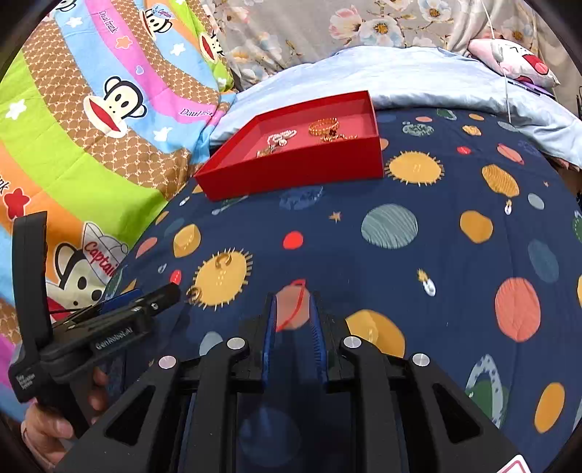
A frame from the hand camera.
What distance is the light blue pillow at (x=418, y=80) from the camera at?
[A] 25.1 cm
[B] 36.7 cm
B
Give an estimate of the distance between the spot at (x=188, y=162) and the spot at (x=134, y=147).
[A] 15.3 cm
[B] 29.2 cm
A
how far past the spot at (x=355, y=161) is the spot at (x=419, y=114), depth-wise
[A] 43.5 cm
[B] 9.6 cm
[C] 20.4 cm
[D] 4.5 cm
B
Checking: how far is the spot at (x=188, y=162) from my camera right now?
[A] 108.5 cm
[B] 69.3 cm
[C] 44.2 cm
C
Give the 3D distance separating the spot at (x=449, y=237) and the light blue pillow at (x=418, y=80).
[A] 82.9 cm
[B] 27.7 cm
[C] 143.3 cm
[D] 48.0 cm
D
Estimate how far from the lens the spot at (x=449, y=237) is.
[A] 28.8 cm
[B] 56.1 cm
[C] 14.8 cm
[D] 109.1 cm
C
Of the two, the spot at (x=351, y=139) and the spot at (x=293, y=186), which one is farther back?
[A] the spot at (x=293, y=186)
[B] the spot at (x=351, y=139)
A
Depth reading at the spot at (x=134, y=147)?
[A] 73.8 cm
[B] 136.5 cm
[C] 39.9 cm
C
